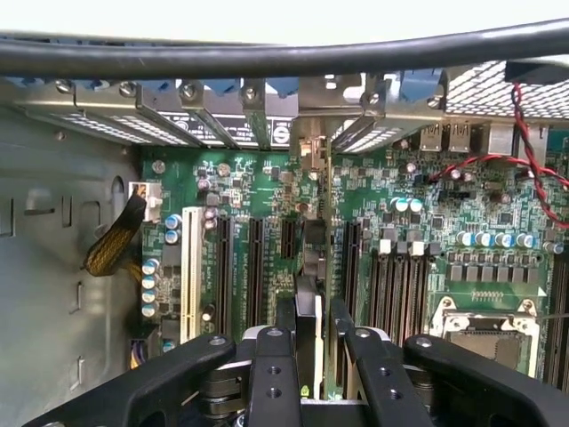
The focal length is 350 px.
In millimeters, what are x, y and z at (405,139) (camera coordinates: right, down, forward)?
(77, -50, 221)

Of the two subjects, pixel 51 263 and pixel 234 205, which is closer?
pixel 51 263

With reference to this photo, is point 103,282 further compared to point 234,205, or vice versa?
point 234,205

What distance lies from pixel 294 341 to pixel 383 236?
13.1 cm

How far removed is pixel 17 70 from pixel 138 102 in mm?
40

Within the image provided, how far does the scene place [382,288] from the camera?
231 mm

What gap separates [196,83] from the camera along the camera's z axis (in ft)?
0.370

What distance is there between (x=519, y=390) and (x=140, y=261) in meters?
0.212

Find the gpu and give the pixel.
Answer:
(313, 245)

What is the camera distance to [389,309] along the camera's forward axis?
23.1cm

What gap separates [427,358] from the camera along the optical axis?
9.7 cm

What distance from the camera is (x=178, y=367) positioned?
0.089 meters

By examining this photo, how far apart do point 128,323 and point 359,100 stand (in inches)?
7.97

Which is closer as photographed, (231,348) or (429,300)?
(231,348)

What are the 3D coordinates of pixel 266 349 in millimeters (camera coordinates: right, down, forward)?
(-5, 38, 100)

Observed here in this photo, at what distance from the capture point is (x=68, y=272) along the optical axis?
0.164 m

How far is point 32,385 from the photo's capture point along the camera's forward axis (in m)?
0.141

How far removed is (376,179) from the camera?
0.748ft

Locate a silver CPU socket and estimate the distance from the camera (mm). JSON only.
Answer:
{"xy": [484, 324], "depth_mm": 234}
